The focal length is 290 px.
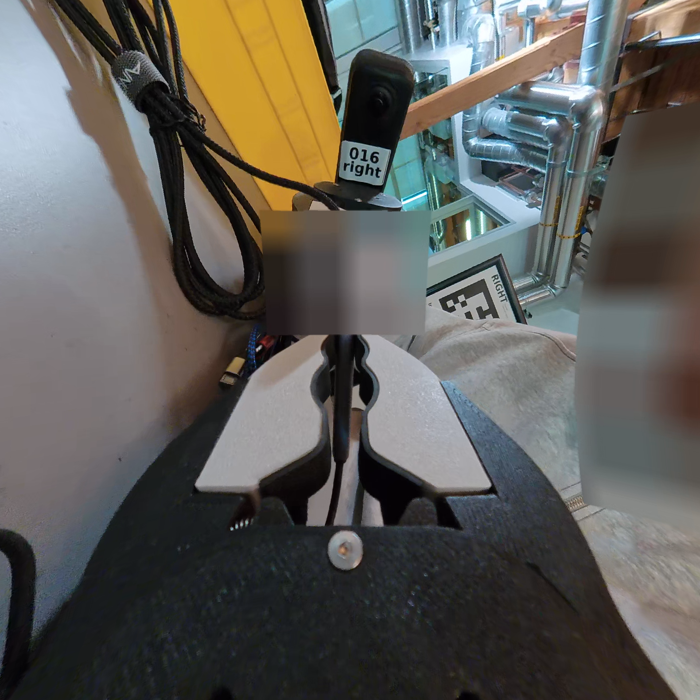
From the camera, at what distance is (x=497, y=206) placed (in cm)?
342.1

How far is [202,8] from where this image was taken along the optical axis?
8.34 inches

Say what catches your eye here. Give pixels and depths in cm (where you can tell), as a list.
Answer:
- white table [76, 303]: 8.4 cm
- grey strap [138, 73]: 12.1 cm
- long dark grey cable plug [342, 408]
- yellow panel [257, 87]: 24.9 cm

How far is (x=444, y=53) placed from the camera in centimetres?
354.2

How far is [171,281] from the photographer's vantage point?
0.13m

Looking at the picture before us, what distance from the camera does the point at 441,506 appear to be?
2.41 inches

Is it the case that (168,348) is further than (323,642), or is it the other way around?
(168,348)

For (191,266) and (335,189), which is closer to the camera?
(191,266)

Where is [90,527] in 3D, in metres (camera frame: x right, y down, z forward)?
(-0.061, 0.041, 0.069)

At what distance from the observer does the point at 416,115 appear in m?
2.34

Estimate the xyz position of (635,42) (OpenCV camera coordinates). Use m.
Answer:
(1.846, -1.990, 1.900)

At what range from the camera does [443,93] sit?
7.502 ft

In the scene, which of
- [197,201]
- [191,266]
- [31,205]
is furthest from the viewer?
[197,201]

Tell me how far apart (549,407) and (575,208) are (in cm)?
281.1

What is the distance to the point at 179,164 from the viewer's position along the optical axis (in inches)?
5.24

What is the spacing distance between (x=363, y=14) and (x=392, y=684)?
23.639 ft

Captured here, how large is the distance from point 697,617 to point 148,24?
0.48 m
